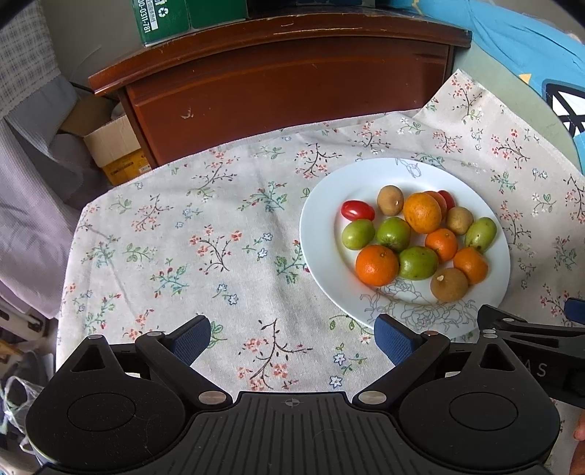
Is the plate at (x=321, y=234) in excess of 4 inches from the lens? Yes
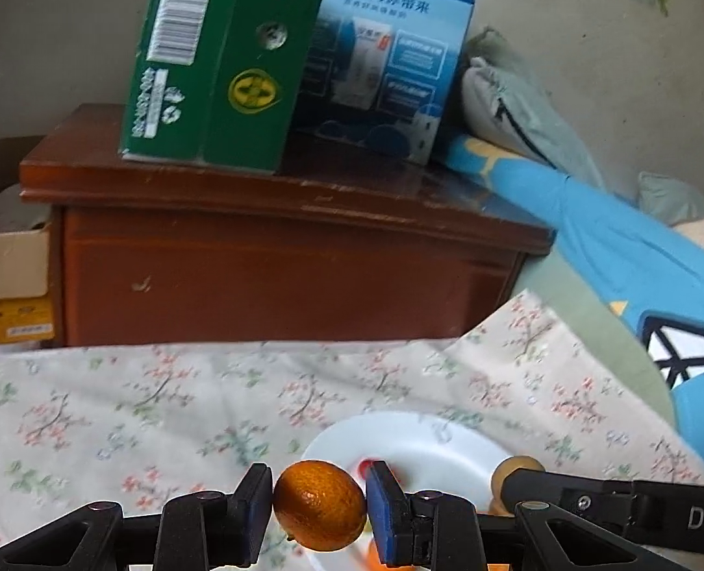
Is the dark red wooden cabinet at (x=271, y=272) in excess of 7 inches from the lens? Yes
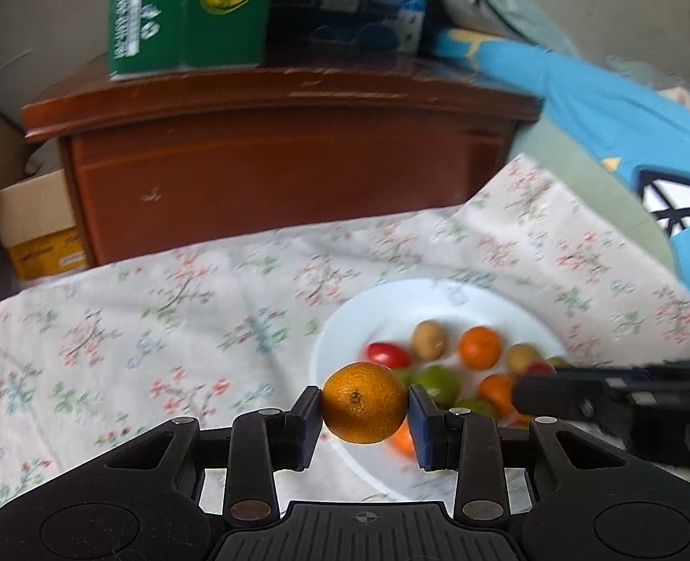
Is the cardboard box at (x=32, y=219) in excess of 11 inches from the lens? Yes
